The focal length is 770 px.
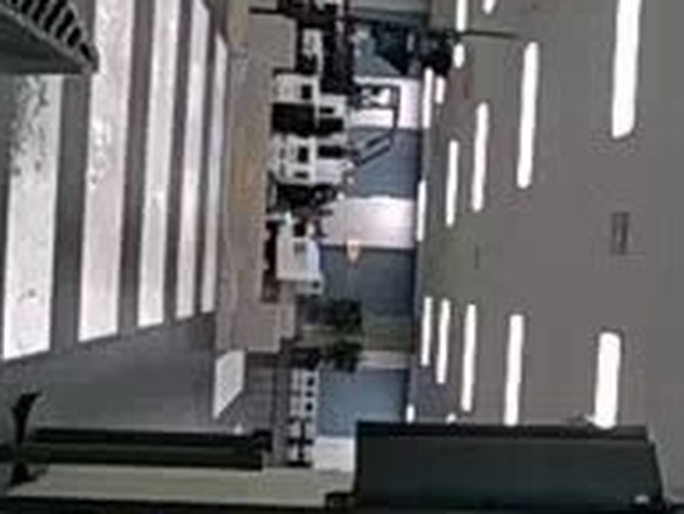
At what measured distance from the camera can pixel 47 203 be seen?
283.1 cm

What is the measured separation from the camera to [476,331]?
325.20 inches

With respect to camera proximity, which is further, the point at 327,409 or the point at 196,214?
the point at 327,409

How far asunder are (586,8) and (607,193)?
1.42m

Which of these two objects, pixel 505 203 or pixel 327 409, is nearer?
pixel 505 203

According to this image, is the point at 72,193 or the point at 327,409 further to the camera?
the point at 327,409

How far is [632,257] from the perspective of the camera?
13.269 feet

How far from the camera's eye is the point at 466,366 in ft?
27.63

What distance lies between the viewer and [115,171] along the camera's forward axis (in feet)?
11.75

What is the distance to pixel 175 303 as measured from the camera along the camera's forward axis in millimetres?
4874

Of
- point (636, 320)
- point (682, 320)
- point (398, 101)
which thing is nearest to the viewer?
point (682, 320)

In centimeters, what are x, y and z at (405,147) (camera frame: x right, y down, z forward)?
(95.4, -161.0, 1137.8)

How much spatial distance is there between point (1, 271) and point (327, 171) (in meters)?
6.90

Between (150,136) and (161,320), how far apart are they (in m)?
1.09

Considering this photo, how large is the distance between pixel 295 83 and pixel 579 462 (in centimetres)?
722.9

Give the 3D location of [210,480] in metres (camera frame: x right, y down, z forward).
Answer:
(-0.439, 0.756, 2.576)

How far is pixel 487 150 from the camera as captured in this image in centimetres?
821.0

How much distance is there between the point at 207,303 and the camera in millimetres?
5906

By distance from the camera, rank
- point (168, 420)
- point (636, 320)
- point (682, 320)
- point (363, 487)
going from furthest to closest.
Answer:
1. point (168, 420)
2. point (636, 320)
3. point (682, 320)
4. point (363, 487)

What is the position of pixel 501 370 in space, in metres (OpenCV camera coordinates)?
(1.475, 1.050, 6.979)

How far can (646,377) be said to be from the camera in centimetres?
377.3

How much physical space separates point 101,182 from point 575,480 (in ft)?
8.10

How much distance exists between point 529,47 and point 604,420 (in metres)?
3.55
